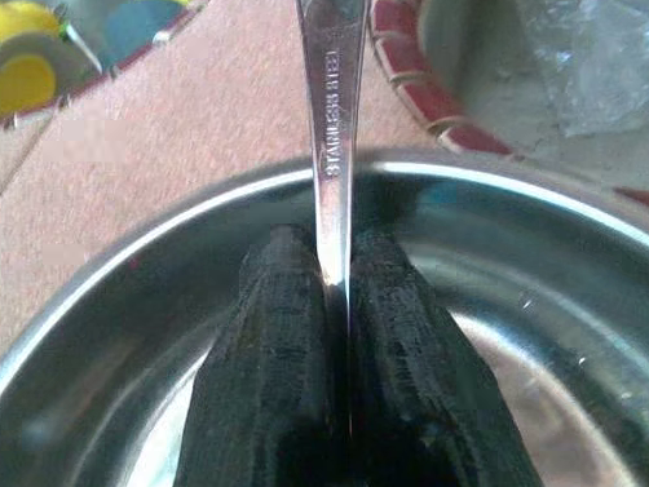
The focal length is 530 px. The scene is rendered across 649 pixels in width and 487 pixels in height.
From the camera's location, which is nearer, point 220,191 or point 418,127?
point 220,191

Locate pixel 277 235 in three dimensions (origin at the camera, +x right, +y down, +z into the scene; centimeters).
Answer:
(-0.9, -0.2, 10.2)

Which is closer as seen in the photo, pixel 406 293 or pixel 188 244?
pixel 406 293

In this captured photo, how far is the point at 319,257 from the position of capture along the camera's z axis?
0.306 feet

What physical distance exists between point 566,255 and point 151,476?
99 millimetres

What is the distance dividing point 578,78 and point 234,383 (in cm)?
32.0

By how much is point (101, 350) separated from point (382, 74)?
0.107m

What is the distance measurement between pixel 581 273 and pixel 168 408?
0.094 metres

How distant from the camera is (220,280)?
121 mm

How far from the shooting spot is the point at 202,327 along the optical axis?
4.91 inches

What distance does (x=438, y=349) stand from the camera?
6.5 cm

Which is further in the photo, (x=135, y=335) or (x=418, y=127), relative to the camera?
(x=418, y=127)

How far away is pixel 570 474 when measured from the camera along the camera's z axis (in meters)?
0.106

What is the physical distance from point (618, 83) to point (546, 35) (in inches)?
1.95

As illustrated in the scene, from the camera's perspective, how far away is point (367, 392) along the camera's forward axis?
2.54 inches

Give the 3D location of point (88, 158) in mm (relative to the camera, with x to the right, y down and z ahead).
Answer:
(-77, -28, 164)

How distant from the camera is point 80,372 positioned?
11.2cm

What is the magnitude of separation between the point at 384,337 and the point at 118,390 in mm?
78

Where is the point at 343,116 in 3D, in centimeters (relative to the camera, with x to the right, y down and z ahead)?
(0.3, -2.4, 9.7)

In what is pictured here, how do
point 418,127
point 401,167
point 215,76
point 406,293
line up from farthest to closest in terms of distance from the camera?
point 215,76 > point 418,127 > point 401,167 > point 406,293

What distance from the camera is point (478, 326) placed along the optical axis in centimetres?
11.9

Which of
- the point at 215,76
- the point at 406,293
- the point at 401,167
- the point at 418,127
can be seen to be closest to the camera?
the point at 406,293

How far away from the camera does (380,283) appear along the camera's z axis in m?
0.079
